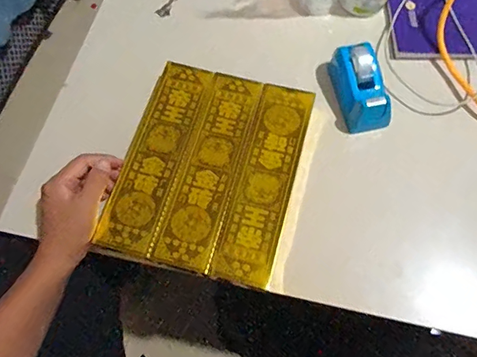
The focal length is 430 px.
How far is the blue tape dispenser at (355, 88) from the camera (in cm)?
56.0
